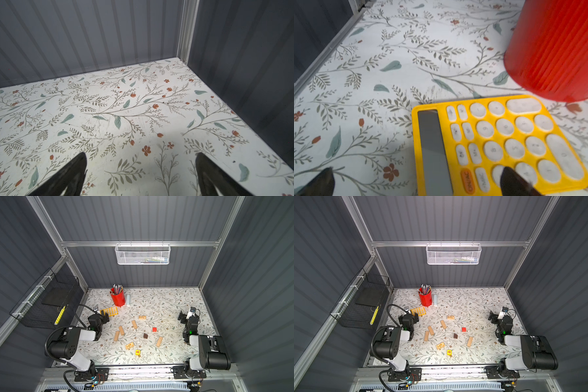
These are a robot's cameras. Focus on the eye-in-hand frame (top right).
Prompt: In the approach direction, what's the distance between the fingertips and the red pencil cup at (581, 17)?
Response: Roughly 7.5 centimetres

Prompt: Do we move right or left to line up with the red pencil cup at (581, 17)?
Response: Right

